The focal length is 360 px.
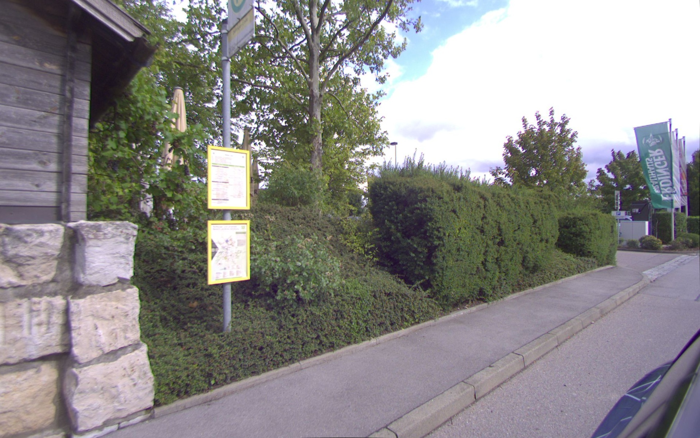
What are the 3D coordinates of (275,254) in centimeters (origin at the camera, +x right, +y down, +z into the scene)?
(-75, 41, 389)

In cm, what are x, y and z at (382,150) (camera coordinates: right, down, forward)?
(132, -220, 1294)

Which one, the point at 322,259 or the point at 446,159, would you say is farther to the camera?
the point at 446,159

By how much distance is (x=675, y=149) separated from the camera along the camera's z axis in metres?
19.2

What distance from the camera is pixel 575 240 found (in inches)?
374

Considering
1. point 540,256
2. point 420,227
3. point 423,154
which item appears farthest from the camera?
point 540,256

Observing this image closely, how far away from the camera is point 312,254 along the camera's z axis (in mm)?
3607

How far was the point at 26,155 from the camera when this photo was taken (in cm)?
241

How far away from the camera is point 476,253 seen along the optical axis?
5120 millimetres

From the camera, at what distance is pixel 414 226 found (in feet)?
15.8

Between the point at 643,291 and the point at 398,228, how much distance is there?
19.9 feet

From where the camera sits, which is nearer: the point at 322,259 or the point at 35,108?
the point at 35,108

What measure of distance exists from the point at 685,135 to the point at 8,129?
32096 mm

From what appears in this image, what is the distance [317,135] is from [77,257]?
797 centimetres

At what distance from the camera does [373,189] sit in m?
5.24

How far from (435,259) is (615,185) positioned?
3117cm

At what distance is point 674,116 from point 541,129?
21.3 ft

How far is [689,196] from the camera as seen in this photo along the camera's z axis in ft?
75.8

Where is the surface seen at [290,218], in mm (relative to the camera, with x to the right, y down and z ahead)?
(-725, 47, 4760)

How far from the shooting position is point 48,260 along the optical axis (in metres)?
2.21

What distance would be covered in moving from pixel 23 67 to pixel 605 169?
119ft

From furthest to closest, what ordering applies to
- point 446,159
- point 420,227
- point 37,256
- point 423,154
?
1. point 446,159
2. point 423,154
3. point 420,227
4. point 37,256

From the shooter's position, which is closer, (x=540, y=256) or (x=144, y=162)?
(x=144, y=162)
